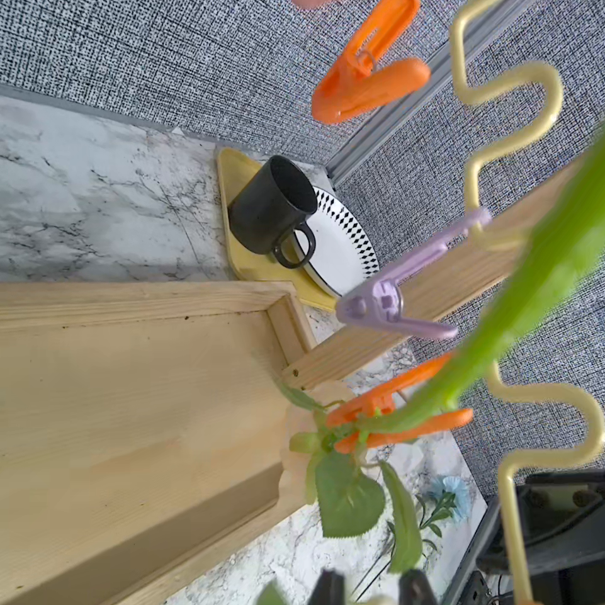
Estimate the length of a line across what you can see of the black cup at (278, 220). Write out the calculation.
True size: about 11.5 cm
Endpoints: (252, 251), (310, 184)
Apparent size = sqrt((310 - 252)^2 + (251 - 184)^2) = 89 px
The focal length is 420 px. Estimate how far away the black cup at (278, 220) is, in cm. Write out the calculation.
Distance from the camera = focal length * true size / apparent size = 420 * 11.5 / 89 = 54.3 cm
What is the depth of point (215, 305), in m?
0.46
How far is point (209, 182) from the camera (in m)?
0.56
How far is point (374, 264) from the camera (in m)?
0.74
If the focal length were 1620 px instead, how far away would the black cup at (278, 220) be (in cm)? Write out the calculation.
Distance from the camera = focal length * true size / apparent size = 1620 * 11.5 / 89 = 209.3 cm
